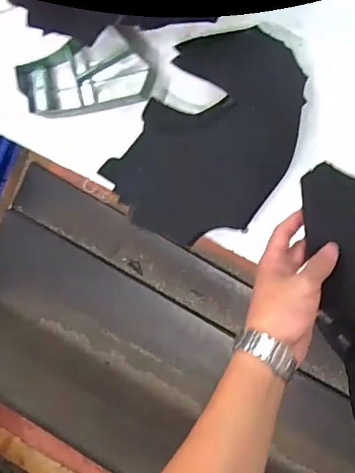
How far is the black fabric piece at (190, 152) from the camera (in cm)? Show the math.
Opposite edges: (275, 38), (154, 232)
Physical size ≈ 27.4 cm
Apparent size = sqrt((275 - 154)^2 + (232 - 38)^2) = 229 px
Focal length ≈ 460 px
Distance from the camera = focal length * physical size / apparent size = 460 * 27.4 / 229 = 55.0 cm
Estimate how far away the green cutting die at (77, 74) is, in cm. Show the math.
Opposite edges: (18, 88), (151, 64)
Physical size ≈ 17.1 cm
Apparent size = sqrt((151 - 18)^2 + (88 - 64)^2) = 135 px
Distance from the camera = focal length * physical size / apparent size = 460 * 17.1 / 135 = 58.3 cm
